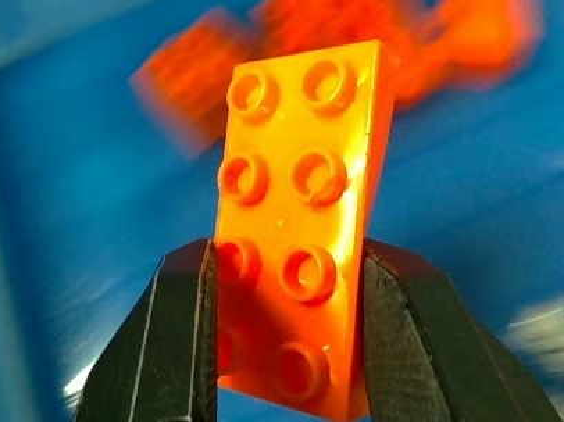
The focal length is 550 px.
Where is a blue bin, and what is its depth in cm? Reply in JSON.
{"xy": [75, 176], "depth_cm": 18.0}
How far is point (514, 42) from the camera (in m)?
0.167
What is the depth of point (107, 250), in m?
0.167
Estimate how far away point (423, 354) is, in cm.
6.5
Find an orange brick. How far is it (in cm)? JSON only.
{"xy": [310, 114], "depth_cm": 9.6}
